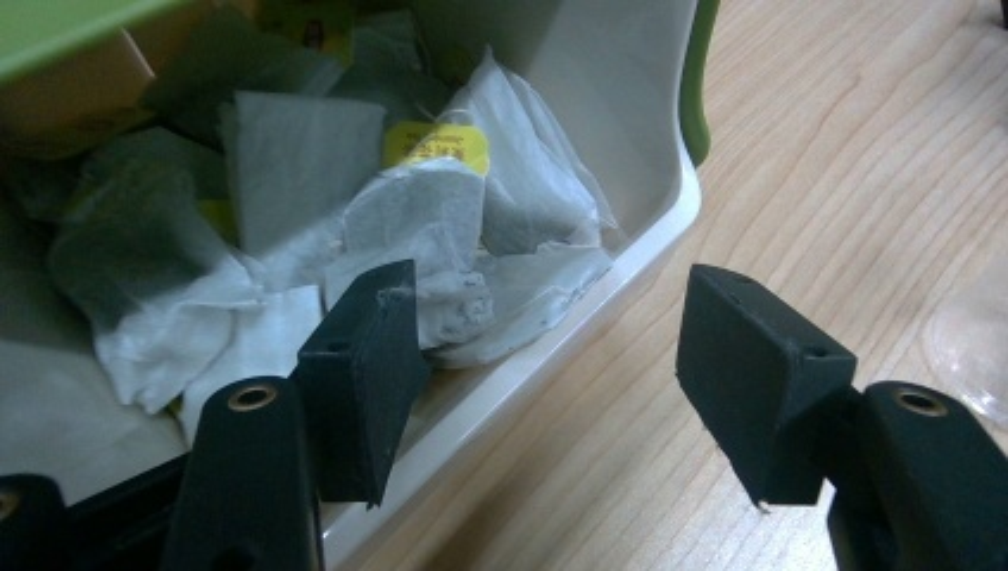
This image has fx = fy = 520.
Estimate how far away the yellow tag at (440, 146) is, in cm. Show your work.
Actual span ≈ 2.6 cm
Edge pixels: (387, 141), (488, 151)
Span in pixels = √((488 − 387)² + (151 − 141)²) = 101 px
Distance from the camera = focal length × actual span ÷ span in pixels = 520 × 2.6 ÷ 101 = 13.4 cm
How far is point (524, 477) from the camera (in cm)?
15.1
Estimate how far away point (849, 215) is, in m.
0.200
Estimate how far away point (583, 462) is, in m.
0.153
